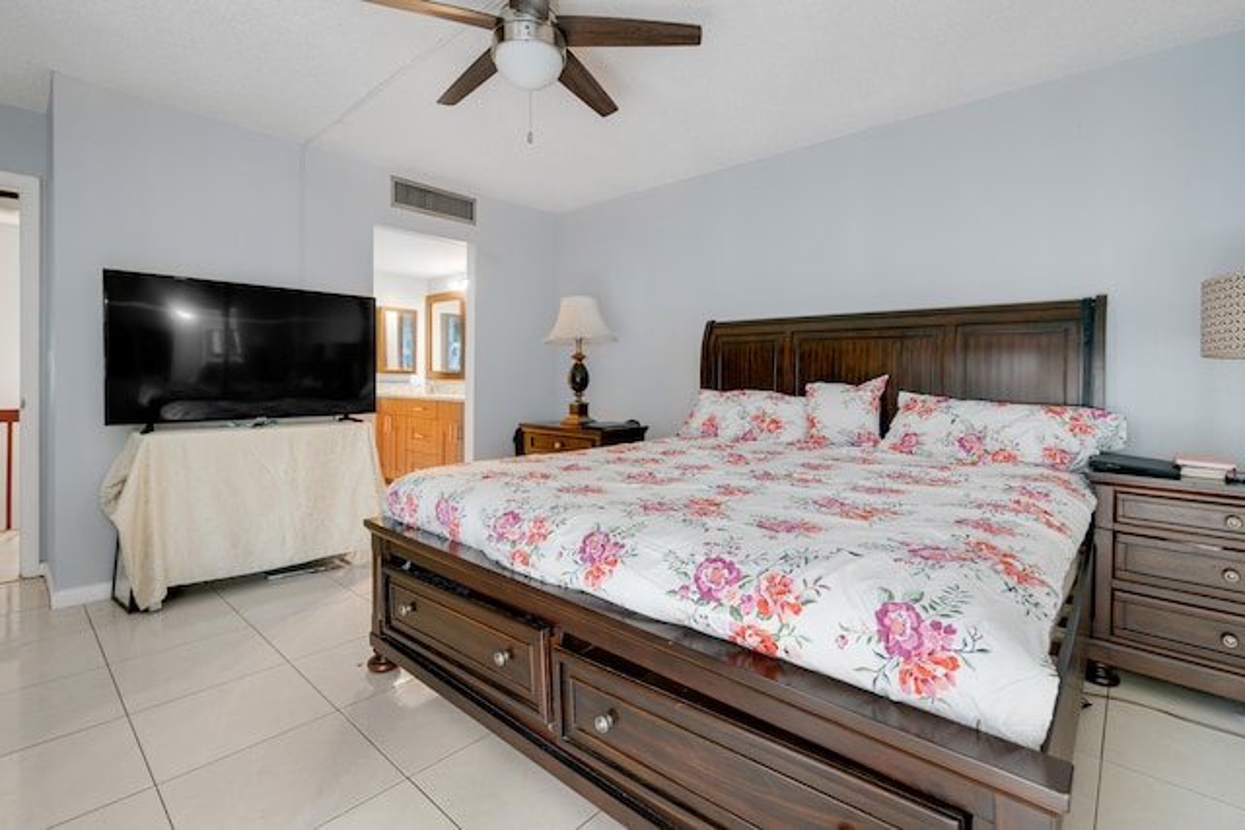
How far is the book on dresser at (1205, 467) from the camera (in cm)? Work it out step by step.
Opposite edges: (1175, 464), (1237, 469)
Real size ~ 22.1 cm
Apparent size = sqrt((1237 - 1175)**2 + (469 - 464)**2) = 62 px
Focal length ~ 590 px
Distance = focal length * real size / apparent size = 590 * 22.1 / 62 = 210.3 cm
